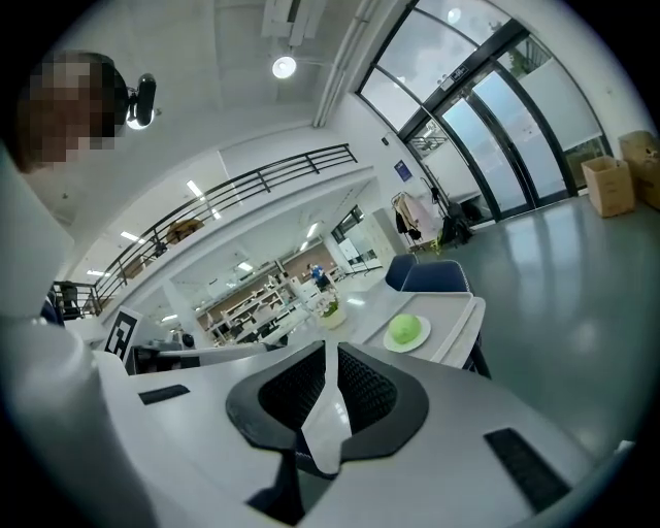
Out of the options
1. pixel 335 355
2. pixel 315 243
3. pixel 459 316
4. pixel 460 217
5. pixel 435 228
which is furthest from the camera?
pixel 315 243

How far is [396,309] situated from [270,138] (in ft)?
15.692

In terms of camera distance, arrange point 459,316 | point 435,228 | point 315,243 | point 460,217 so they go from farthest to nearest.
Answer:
1. point 315,243
2. point 435,228
3. point 460,217
4. point 459,316

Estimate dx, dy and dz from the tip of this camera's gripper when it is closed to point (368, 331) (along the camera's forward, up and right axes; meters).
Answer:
(0.509, -0.207, 0.164)

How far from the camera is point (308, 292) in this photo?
5.618 m

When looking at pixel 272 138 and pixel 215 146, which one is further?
pixel 272 138

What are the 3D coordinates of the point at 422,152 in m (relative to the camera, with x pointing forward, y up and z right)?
(2.545, 2.449, 1.911)

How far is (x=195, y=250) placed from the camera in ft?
7.642

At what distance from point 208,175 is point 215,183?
265 millimetres

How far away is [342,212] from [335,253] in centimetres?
151.6

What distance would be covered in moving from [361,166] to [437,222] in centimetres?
227.3

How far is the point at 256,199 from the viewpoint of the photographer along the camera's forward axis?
264.7 centimetres

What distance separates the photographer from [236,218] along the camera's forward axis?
2511 mm

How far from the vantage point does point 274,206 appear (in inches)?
110.39

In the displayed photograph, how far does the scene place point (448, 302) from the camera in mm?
429

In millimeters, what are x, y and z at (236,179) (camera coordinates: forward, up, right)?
(2777, 1903, -2005)

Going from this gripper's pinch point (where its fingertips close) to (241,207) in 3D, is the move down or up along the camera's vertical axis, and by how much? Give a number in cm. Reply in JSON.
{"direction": "up", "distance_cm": 118.6}

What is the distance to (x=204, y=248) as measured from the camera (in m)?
2.383

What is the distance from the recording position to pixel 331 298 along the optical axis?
839mm

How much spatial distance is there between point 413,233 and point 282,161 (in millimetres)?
3433

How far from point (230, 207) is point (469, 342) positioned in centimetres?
371.6

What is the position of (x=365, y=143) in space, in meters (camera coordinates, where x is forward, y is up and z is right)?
(3.293, 3.174, 0.879)

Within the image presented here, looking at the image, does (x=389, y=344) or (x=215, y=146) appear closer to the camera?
(x=389, y=344)

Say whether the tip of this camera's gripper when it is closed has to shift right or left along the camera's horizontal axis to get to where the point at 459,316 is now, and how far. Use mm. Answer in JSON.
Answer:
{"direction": "right", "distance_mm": 357}

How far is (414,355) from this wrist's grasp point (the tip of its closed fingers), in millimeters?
357

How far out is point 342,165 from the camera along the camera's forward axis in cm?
355.3

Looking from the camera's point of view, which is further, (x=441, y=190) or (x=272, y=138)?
(x=272, y=138)
